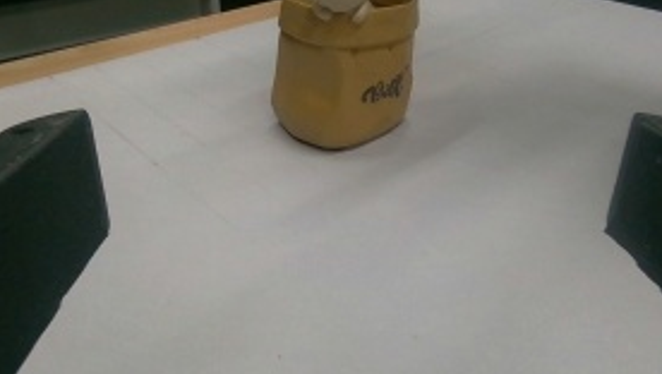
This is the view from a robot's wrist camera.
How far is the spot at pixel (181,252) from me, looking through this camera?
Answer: Roughly 22.5 cm.
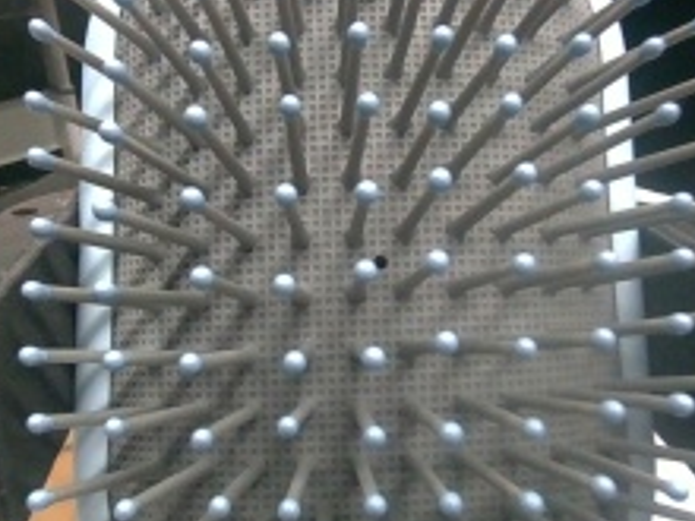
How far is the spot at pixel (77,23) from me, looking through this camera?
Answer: Roughly 173.0 cm.
